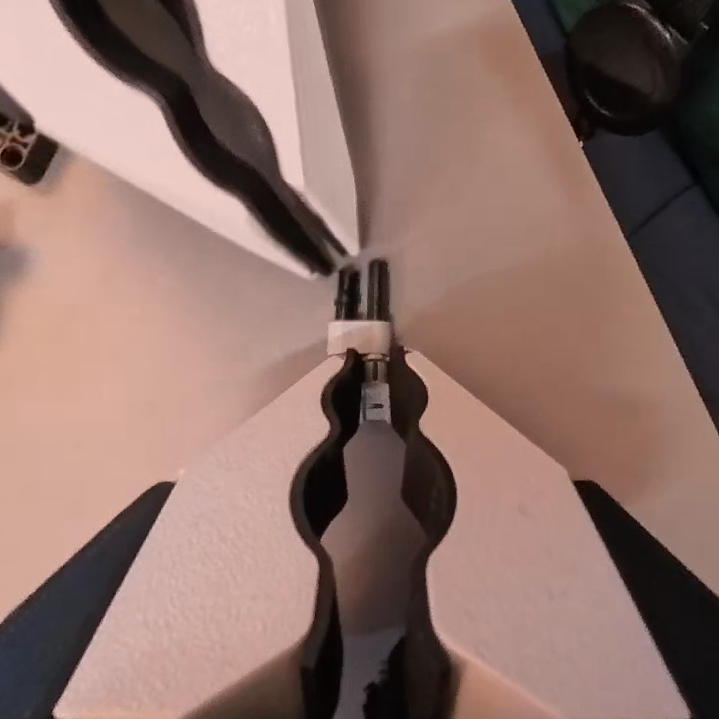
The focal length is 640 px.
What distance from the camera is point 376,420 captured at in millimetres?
151

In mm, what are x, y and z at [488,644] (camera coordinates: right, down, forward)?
(14, 32, 67)

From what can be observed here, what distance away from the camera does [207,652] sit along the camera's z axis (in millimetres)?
67

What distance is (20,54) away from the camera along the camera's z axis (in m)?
0.123

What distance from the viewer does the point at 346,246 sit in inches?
5.83

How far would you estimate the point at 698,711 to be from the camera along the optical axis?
0.059 metres

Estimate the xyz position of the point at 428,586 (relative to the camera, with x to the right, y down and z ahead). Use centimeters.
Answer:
(0.8, 2.8, 7.5)

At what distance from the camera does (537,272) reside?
0.512 feet

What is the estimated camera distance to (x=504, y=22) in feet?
0.561

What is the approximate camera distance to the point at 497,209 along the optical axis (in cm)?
16.1

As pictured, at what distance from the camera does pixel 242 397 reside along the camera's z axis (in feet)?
0.514
